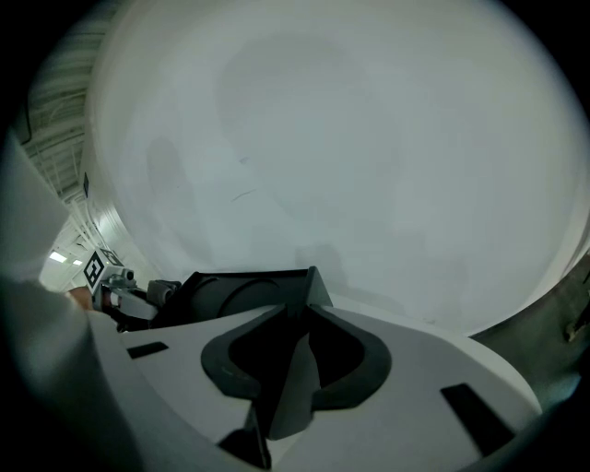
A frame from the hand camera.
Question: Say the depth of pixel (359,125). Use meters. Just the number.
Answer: 0.140

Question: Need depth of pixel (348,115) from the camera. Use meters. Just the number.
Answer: 0.136

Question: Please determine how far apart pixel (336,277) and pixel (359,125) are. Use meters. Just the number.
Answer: 0.250

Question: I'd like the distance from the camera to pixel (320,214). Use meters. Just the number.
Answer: 0.221

